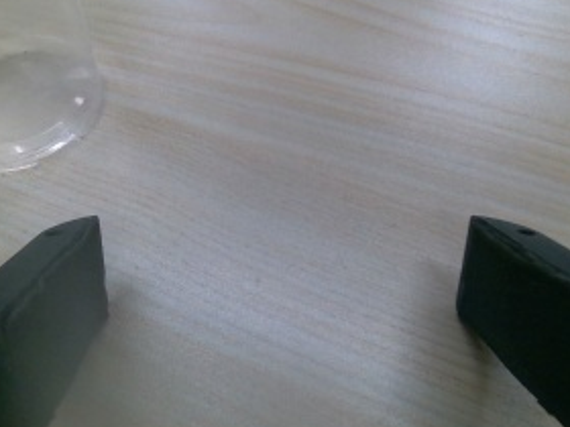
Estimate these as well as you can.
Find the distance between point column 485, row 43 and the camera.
15.4 cm

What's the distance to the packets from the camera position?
I don't see the packets anywhere in the frame.

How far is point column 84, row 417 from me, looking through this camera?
8.9 cm

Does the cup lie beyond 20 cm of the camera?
No

